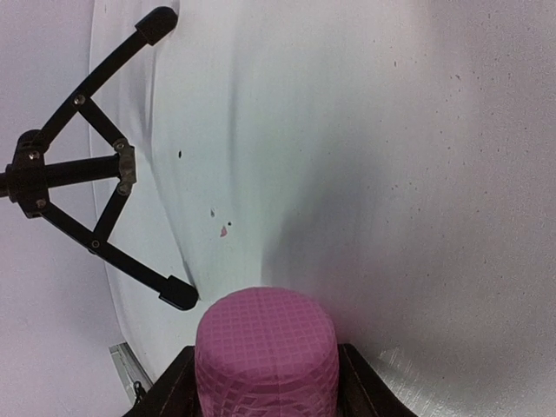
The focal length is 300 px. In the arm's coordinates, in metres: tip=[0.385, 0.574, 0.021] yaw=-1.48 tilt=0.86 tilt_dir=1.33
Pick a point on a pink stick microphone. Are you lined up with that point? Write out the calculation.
Pink stick microphone: at (265, 335)
Where the gripper would land if lowered straight down: (307, 338)
Gap right in the picture ≈ 0.011 m (measured in the arm's xy plane; from this camera angle, the point appears left of the landing spot)
Gap up in the picture ≈ 0.024 m
Picture right, in the arm's axes = (cos(yaw), sin(yaw)) = (cos(-1.48), sin(-1.48)) = (0.091, -0.996)
Picture up, in the arm's axes = (-sin(yaw), cos(yaw)) = (0.996, 0.091)
Move = gap right × picture right + gap up × picture up = 0.011 × (0.091, -0.996) + 0.024 × (0.996, 0.091) = (0.025, -0.009) m
New position = tip + move = (0.385, 0.574) + (0.025, -0.009) = (0.410, 0.565) m
Length of the move = √(0.025² + (-0.009)²) = 0.027 m
Lined up (within 0.02 m)? 0.027 ≥ 0.02, so no
